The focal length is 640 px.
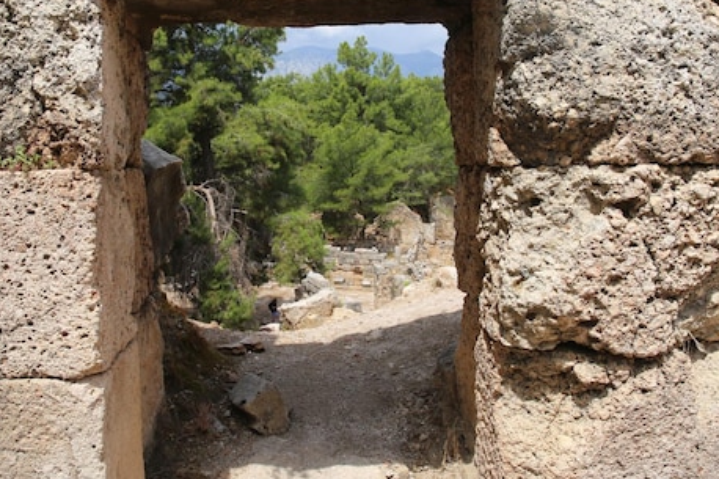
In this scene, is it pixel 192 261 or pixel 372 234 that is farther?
pixel 372 234

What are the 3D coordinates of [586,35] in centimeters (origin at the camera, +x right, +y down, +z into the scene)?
(85, -77, 243)

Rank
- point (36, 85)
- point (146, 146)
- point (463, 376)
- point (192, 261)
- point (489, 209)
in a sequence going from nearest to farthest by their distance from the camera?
point (36, 85) → point (489, 209) → point (463, 376) → point (146, 146) → point (192, 261)

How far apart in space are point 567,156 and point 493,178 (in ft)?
1.08

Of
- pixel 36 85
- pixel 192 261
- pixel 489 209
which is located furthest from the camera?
pixel 192 261

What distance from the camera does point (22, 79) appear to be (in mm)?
2335

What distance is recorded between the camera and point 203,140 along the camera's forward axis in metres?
12.4

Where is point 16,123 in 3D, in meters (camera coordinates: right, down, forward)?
(-1.31, -0.44, 2.35)

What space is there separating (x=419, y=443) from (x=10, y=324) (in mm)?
2403

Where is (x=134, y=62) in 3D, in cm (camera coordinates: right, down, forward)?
(-114, -90, 313)

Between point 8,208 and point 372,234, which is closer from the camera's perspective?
point 8,208

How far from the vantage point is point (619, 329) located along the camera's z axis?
2529 mm

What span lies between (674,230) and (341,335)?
3831 mm

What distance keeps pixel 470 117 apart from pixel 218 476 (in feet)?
7.81

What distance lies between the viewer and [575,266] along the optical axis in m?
2.49

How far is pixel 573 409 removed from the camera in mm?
2647

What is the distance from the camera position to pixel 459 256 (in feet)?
12.3

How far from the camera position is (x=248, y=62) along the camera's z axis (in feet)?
41.5

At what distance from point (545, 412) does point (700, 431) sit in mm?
643

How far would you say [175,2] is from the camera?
10.0 feet

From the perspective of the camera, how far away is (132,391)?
2.92 m

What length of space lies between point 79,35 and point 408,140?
909 inches

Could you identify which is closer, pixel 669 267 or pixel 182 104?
pixel 669 267
